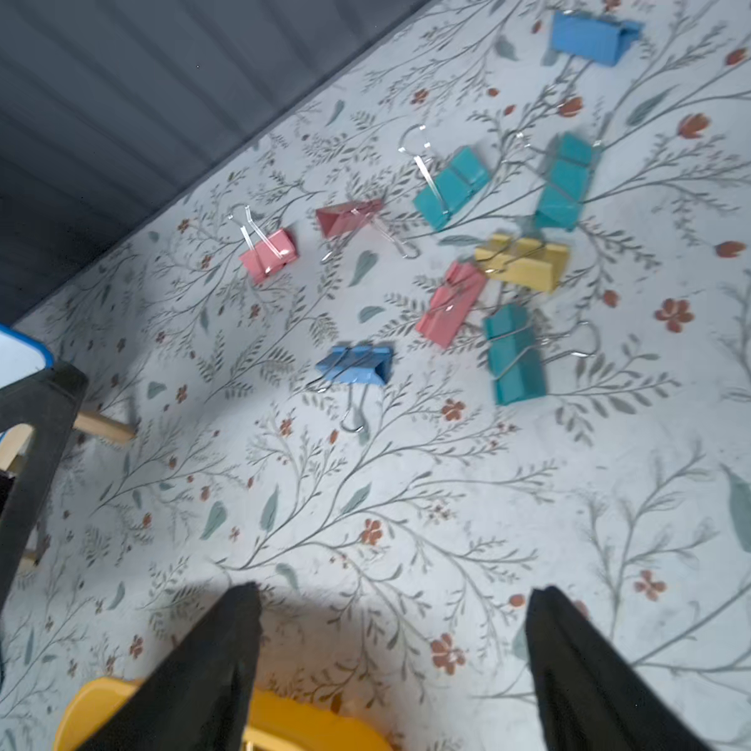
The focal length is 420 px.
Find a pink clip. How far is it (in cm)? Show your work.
Position in the image: (455, 295)
Edge pixels: (430, 339), (473, 265)
Size in the image = sqrt((473 - 430)^2 + (339 - 265)^2) = 86 px
True size: about 5.2 cm
Depth = focal length * true size / size in the image = 420 * 5.2 / 86 = 25.4 cm
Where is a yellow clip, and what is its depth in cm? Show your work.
Position in the image: (526, 261)
Edge pixels: (476, 251), (563, 270)
Size in the image = sqrt((563 - 476)^2 + (270 - 251)^2) = 89 px
True size: about 5.3 cm
Depth = focal length * true size / size in the image = 420 * 5.3 / 89 = 25.0 cm
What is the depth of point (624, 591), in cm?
20.0
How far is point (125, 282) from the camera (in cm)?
51.6
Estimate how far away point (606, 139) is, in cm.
26.2
